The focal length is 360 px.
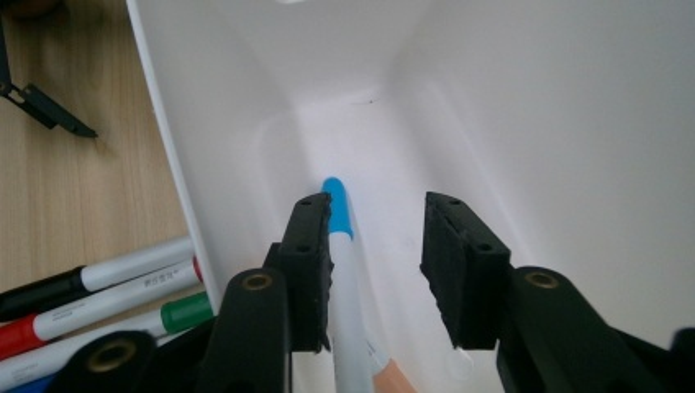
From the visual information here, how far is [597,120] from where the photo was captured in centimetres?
17.4

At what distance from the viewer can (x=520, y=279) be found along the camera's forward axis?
6.9 centimetres

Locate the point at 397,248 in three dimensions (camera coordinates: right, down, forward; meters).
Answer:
(0.032, 0.033, 0.228)

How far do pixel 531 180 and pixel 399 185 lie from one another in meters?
0.083

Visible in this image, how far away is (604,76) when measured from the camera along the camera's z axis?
0.164 meters

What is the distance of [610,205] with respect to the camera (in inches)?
7.15

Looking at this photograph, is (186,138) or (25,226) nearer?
(186,138)

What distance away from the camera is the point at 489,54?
0.217 meters

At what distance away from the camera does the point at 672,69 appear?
139 millimetres

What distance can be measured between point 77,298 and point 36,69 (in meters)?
0.160

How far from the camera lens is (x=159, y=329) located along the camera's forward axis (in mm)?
190

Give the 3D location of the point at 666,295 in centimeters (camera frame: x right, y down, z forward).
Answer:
(15.2, 4.7, 16.9)

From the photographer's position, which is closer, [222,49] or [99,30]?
[222,49]

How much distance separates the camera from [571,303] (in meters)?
0.061

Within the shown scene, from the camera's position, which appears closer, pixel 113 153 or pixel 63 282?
pixel 63 282

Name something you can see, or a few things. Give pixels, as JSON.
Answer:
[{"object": "blue-capped white marker", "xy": [341, 246]}]

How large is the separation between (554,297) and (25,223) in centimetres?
26.9

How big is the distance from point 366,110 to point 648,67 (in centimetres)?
15.5
